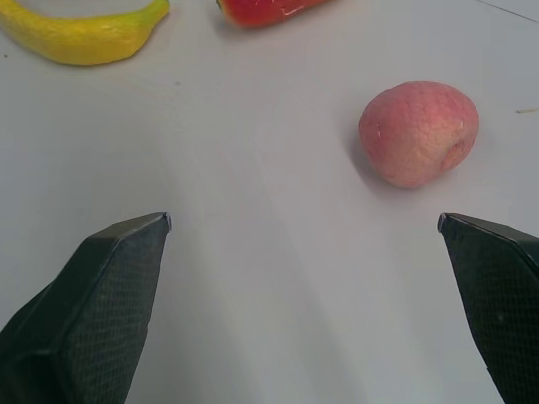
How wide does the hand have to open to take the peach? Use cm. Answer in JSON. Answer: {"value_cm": 5.8}
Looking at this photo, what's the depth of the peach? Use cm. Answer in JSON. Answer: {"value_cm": 19.8}
